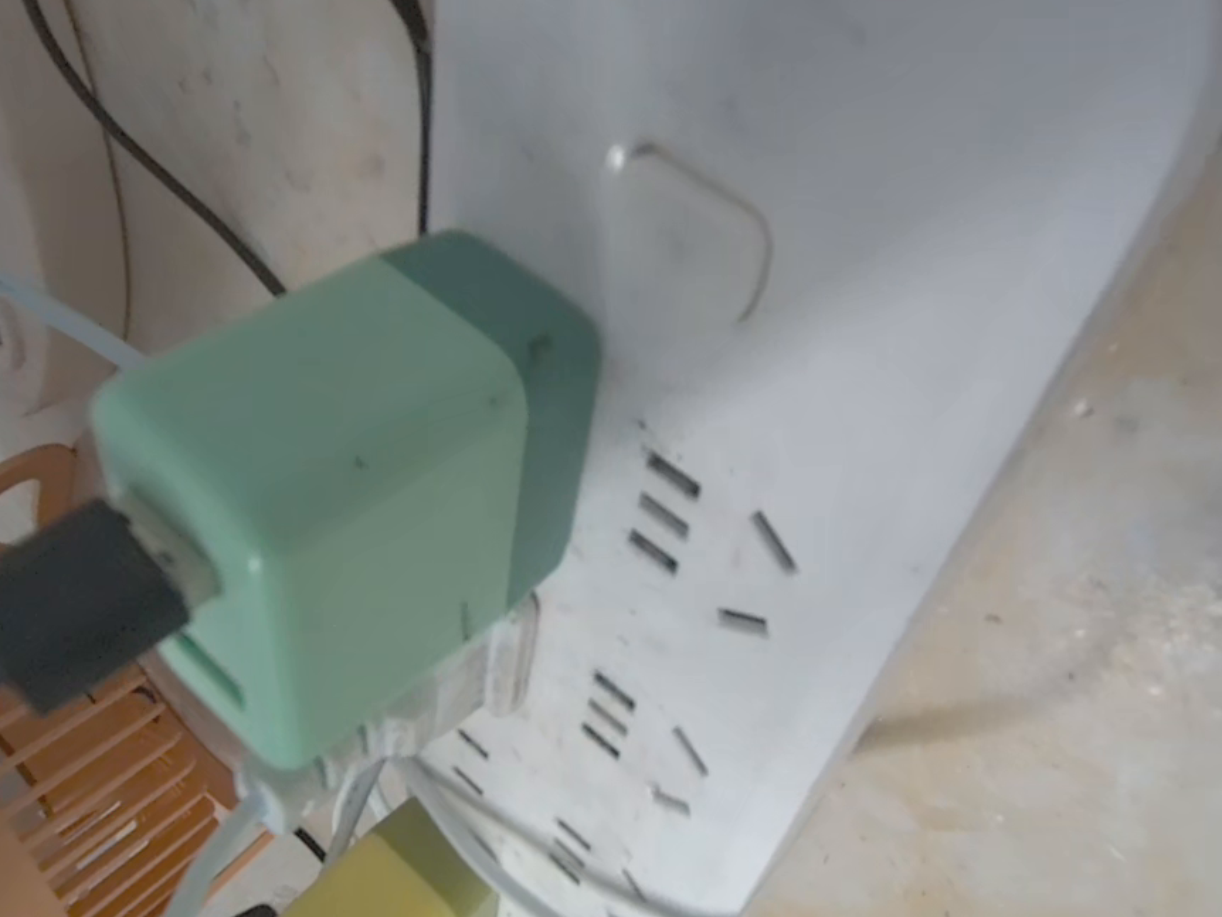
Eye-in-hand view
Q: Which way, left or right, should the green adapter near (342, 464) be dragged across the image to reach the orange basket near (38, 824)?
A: Left
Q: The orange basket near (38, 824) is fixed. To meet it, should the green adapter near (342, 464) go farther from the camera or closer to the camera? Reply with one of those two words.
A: Farther
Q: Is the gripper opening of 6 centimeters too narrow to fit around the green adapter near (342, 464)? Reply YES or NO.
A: NO
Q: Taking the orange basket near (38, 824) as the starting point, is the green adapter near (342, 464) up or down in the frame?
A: Up
